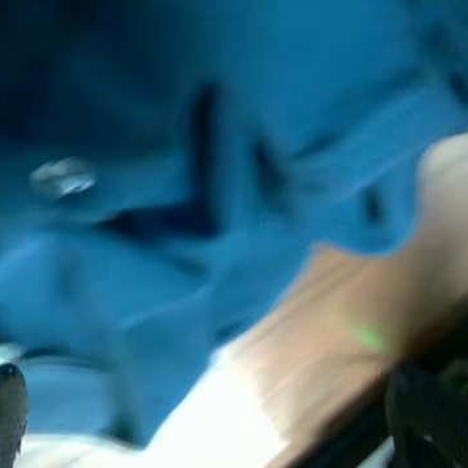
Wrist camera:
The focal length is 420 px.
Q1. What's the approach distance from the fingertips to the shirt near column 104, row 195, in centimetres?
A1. 4.8 centimetres.

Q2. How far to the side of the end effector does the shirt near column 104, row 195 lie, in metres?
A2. Left by 0.027 metres.

